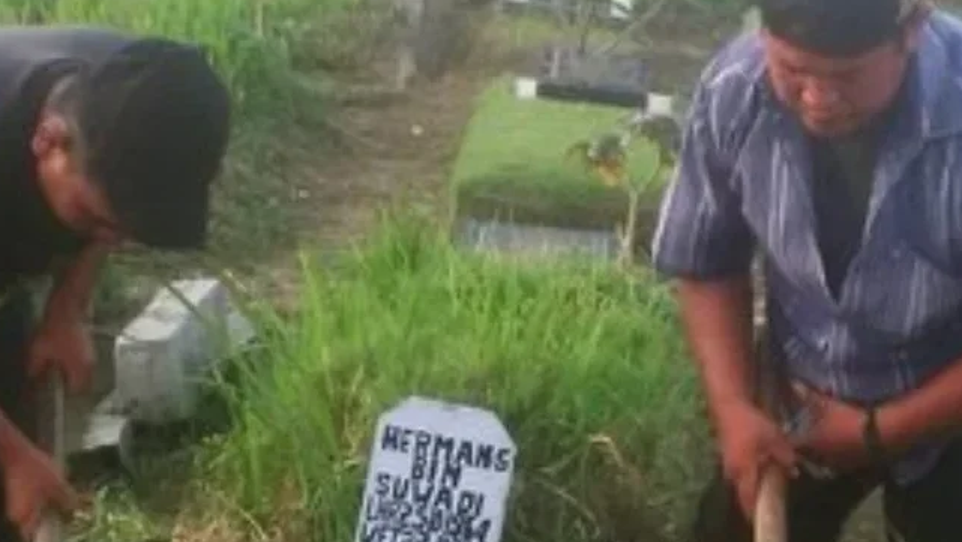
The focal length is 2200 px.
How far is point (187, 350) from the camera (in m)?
4.375
